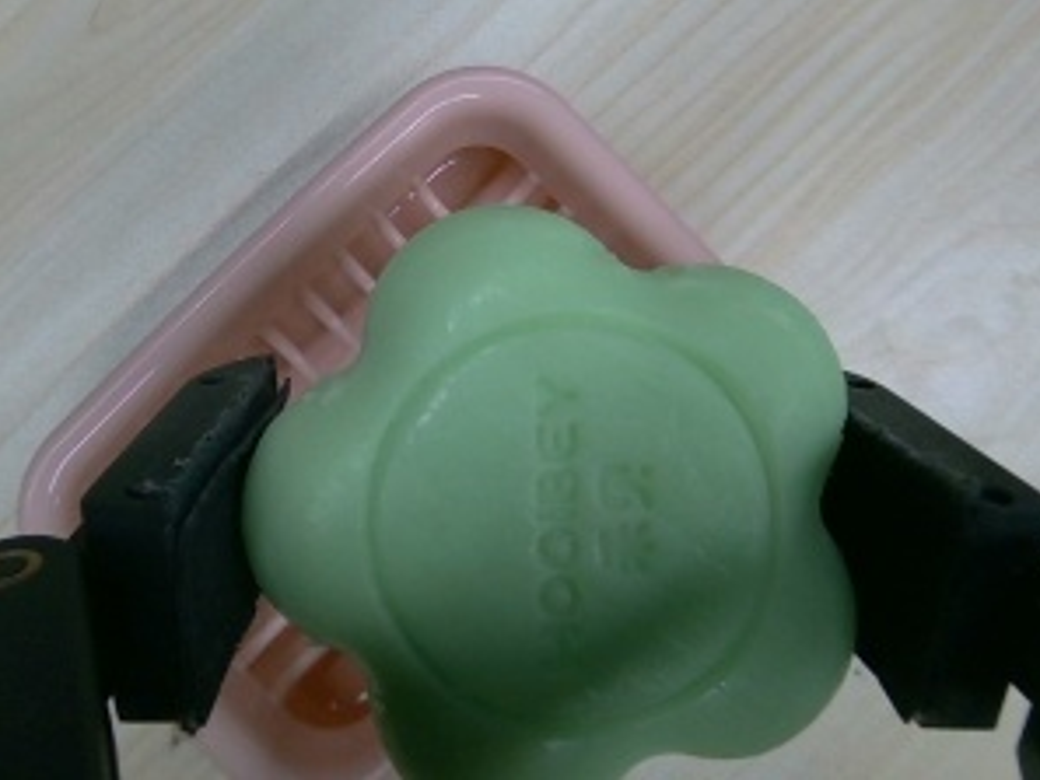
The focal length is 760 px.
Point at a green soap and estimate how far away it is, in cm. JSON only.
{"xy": [534, 526], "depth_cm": 7.3}
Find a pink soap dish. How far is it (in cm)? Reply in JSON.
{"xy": [481, 141], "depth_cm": 14.0}
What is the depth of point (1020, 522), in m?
0.067
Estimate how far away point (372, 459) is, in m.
0.072
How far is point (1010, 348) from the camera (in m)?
0.167
